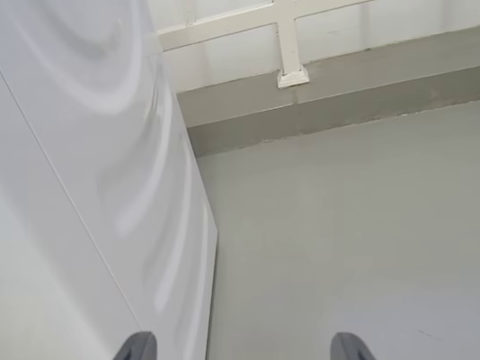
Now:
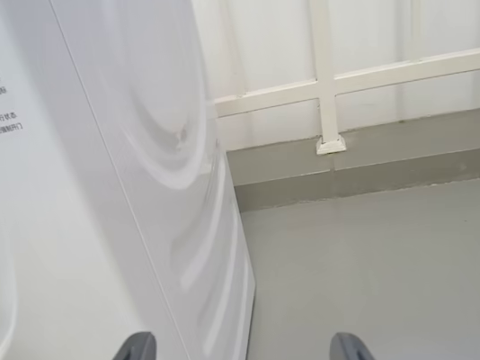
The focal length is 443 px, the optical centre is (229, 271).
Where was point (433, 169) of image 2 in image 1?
[403, 98]
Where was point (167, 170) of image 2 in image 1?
[92, 90]
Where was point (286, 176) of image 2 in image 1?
[246, 114]
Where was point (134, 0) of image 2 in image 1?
out of view
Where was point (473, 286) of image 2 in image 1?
[449, 219]
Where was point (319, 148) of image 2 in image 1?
[280, 81]
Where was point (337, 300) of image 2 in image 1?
[306, 242]
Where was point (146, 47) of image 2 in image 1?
out of view
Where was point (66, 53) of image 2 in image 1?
out of view
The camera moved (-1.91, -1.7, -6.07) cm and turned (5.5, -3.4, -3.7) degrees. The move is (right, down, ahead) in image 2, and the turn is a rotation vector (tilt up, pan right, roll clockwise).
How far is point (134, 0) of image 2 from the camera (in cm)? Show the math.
In image 1: out of view, so can't triangulate
Estimated depth ≈ 34.7 cm
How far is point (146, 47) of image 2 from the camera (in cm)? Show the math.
In image 1: out of view, so can't triangulate
Estimated depth ≈ 37.2 cm
